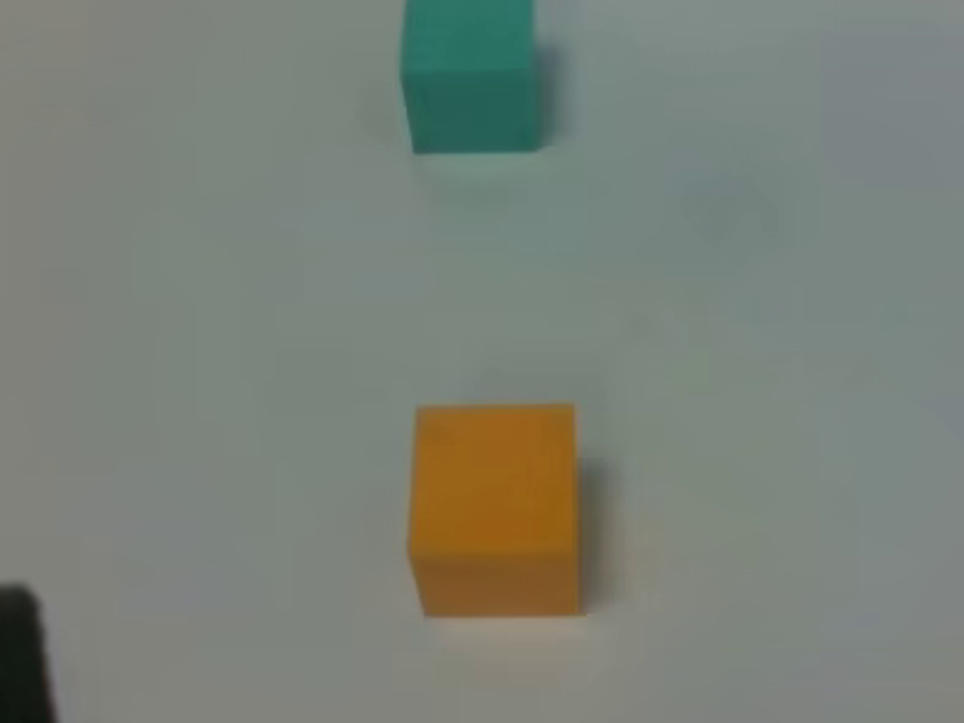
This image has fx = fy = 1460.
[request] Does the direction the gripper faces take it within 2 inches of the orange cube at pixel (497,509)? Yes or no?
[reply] no
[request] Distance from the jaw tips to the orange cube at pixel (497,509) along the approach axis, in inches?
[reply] 7.9
